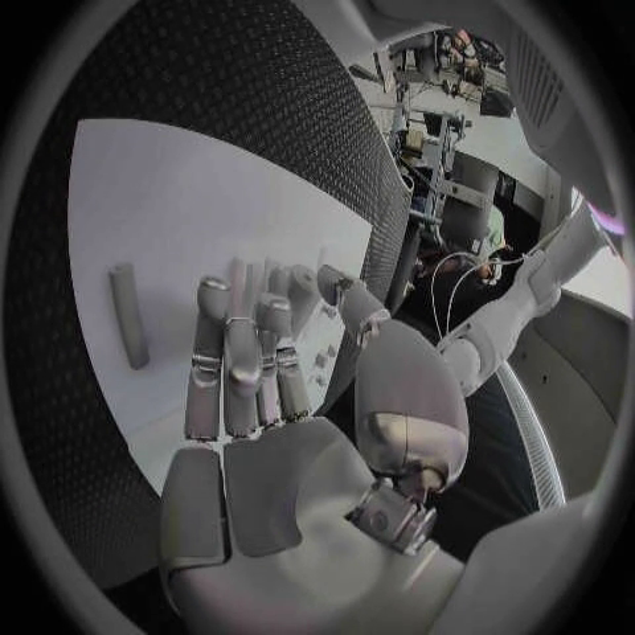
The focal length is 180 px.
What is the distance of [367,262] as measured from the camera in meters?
0.364

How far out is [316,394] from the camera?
394mm

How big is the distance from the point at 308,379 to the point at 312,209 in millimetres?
233

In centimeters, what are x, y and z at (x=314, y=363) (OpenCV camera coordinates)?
(0.3, 6.5, 31.0)

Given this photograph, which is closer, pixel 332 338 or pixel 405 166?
pixel 332 338

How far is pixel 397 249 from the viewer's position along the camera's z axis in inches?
22.48

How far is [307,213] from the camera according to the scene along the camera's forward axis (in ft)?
0.560

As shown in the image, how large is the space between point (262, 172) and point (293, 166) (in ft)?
0.119

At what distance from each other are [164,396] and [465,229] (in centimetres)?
137.6

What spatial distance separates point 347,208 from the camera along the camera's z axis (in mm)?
224

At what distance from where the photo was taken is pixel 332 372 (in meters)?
0.441

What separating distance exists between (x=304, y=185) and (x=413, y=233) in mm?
1386

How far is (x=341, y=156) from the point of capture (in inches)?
7.20

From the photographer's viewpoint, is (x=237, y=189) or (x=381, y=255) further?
(x=381, y=255)

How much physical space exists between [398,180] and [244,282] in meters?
0.433

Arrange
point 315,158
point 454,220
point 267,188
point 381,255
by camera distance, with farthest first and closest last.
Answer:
point 454,220, point 381,255, point 315,158, point 267,188

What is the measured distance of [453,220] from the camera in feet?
2.809

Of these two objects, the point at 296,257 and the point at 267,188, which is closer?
the point at 267,188

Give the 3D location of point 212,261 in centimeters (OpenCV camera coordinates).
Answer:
(-7.1, -3.2, 11.2)

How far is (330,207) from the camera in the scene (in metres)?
0.194

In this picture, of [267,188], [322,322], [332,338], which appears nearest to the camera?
[267,188]

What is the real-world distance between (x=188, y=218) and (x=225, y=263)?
0.129 feet

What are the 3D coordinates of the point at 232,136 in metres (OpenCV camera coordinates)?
(-0.054, -0.097, 0.089)
